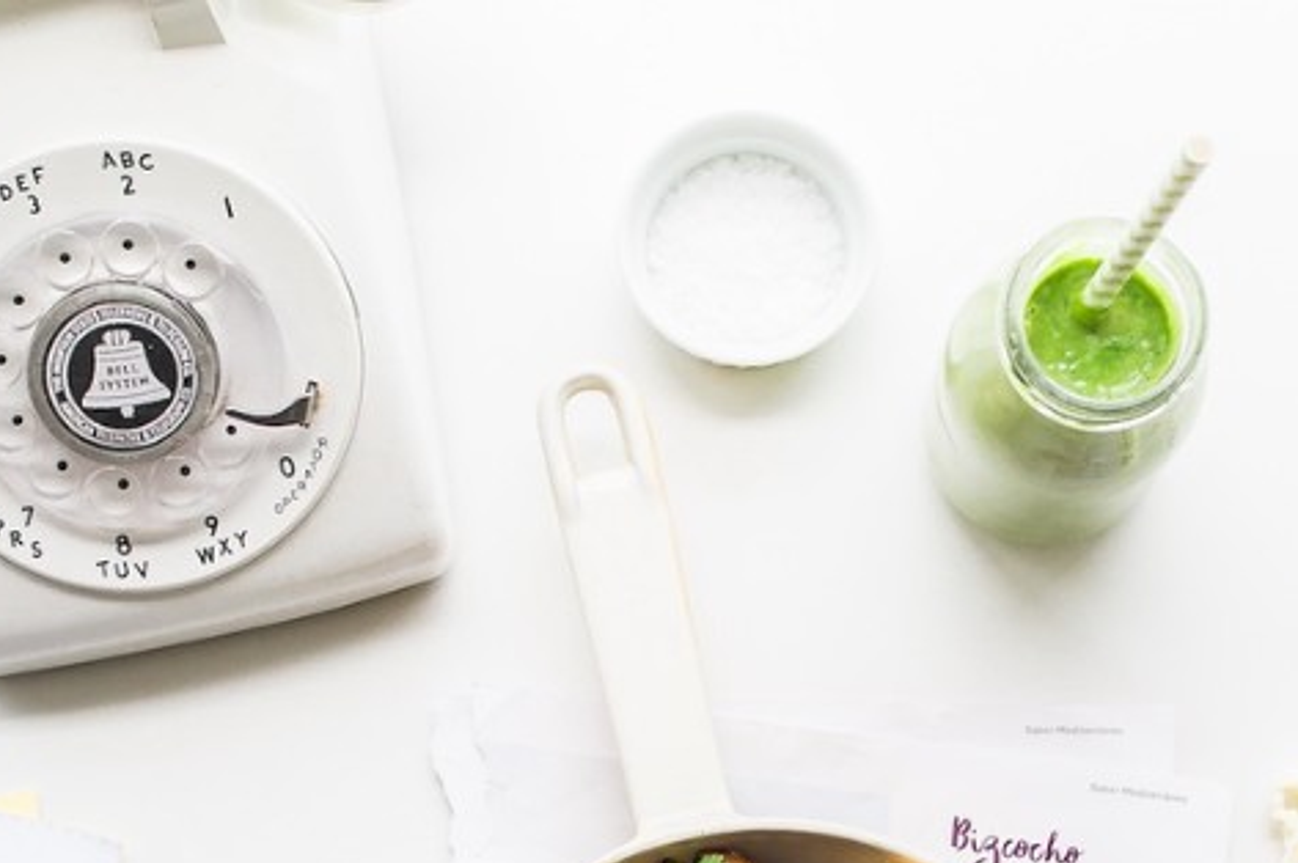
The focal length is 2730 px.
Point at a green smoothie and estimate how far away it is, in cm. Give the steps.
Pixel: (1065, 388)
Edges: (983, 529), (1161, 240)
Size in the image = sqrt((1161 - 983)^2 + (529 - 240)^2) = 339 px
Real size ≈ 8.7 cm
Distance from the camera = focal length * real size / size in the image = 2730 * 8.7 / 339 = 70.1 cm
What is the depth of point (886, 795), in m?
0.764
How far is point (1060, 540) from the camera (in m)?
0.764
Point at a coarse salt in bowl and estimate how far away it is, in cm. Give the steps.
Pixel: (746, 240)
Edges: (741, 114), (752, 364)
Size in the image = sqrt((752 - 741)^2 + (364 - 114)^2) = 250 px
Real size ≈ 6.9 cm
Distance from the camera = focal length * real size / size in the image = 2730 * 6.9 / 250 = 75.3 cm
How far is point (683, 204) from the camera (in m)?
0.757
